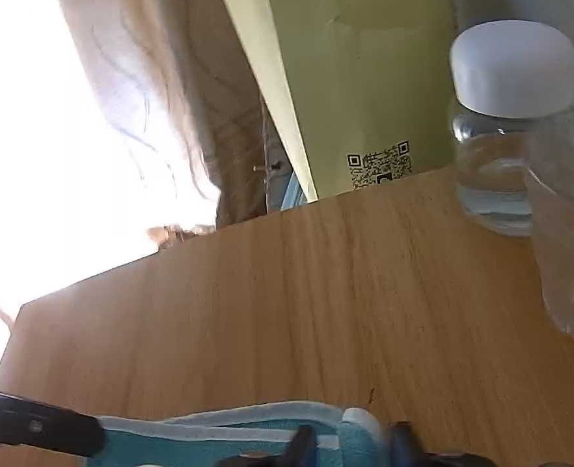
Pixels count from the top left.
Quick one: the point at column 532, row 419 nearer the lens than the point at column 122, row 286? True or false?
true
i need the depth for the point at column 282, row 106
~35.6 cm
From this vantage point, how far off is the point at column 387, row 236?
~24.9 cm
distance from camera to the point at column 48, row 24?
~62.6 cm
